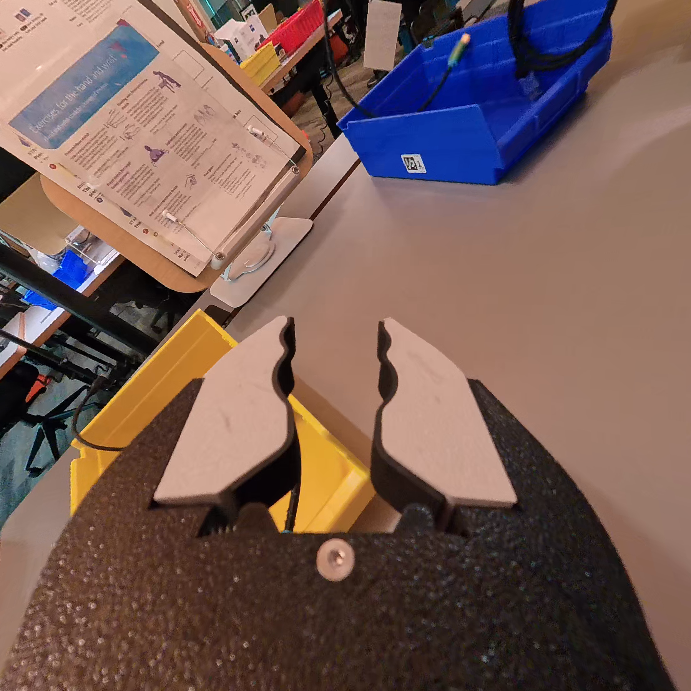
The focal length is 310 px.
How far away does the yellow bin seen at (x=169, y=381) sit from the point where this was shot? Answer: Approximately 15.4in
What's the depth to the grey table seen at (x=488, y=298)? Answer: Approximately 12.5in
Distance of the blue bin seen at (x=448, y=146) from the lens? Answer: Approximately 15.7in
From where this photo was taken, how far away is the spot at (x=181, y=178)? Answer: Approximately 17.3in
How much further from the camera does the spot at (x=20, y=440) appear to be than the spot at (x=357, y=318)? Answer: Approximately 86.2in
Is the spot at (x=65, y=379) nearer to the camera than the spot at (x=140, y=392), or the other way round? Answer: The spot at (x=140, y=392)
